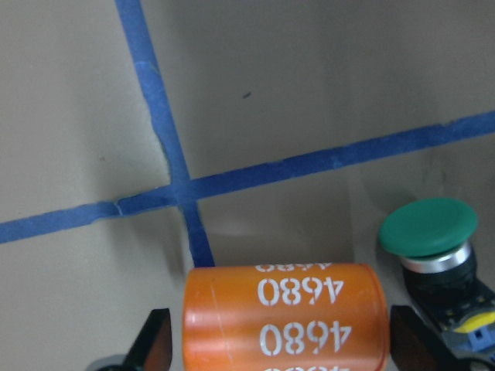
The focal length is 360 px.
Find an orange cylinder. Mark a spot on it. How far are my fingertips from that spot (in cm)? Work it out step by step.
Where the fingertips would meet: at (277, 315), depth: about 16.0 cm
Orange cylinder: at (291, 317), depth: about 13.8 cm
Forward = object depth - fingertip depth = 13.8 - 16.0 = -2.2 cm
Right of the fingertips: about 0.4 cm
Down from the fingertips: about -0.7 cm
Total distance = sqrt(forward^2 + right^2 + down^2) = sqrt((-2.2)^2 + 0.4^2 + (-0.7)^2) = 2.3 cm
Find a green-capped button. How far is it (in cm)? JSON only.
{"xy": [431, 226], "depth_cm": 14.6}
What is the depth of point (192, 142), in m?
0.161
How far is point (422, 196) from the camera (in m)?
0.170
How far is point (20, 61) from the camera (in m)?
0.151
